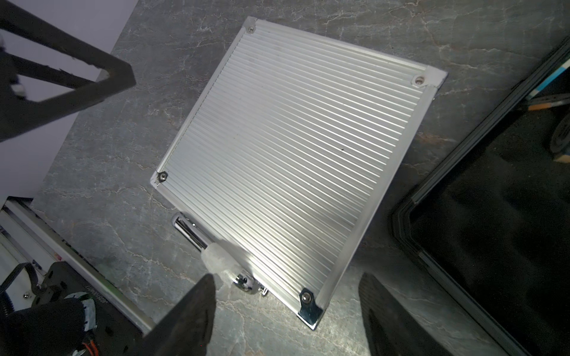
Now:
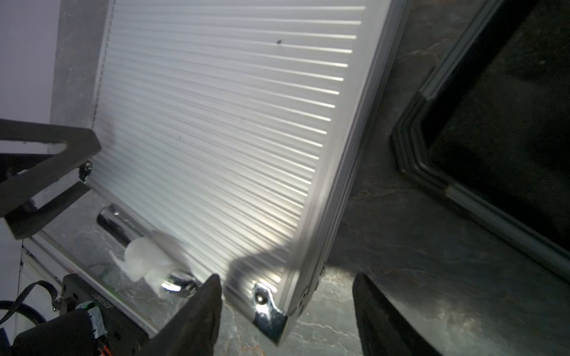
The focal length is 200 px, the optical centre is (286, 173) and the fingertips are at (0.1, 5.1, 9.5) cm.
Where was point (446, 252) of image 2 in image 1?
[410, 292]
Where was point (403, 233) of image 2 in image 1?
[385, 275]
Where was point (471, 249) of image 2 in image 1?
[425, 292]
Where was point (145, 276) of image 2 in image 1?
[219, 273]
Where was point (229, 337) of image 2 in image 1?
[234, 341]
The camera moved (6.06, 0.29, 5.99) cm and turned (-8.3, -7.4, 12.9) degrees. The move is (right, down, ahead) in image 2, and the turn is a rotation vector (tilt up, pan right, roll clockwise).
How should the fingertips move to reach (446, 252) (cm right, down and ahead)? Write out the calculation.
Match in image 1: (410, 292)
Lens distortion: small, but non-square pixels can throw off triangulation
Depth ~ 11.4 cm
Right of the camera ~ 9.1 cm
Down from the camera ~ 4.3 cm
From the fingertips = (right, down, depth) - fingertips = (9.1, 4.3, 11.4) - (0.1, 5.1, 9.5) = (9.0, -0.8, 1.9) cm
If I closed now, would that point be between the fingertips? no
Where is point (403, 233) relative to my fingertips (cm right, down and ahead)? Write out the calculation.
Match in image 1: (385, 275)
Lens distortion: small
Without the rotation = (385, 275) rotated by (8.3, 7.4, -12.9) degrees = (431, 220)
Shift in x = 431 - 403 = 28 px
Pixels from centre = 431 - 286 = 145 px
Depth = (focal length * move right - pixels from centre * move ahead) / shift = (200 * 6.06 - 145 * 5.99) / 28 = (1212 - 868.55) / 28 = 343.45 / 28 = 12.3 cm
Right of the camera ~ 7.2 cm
Down from the camera ~ 3.4 cm
From the fingertips = (right, down, depth) - fingertips = (7.2, 3.4, 12.3) - (0.1, 5.1, 9.5) = (7.1, -1.7, 2.8) cm
If I closed now, would that point be between the fingertips? no
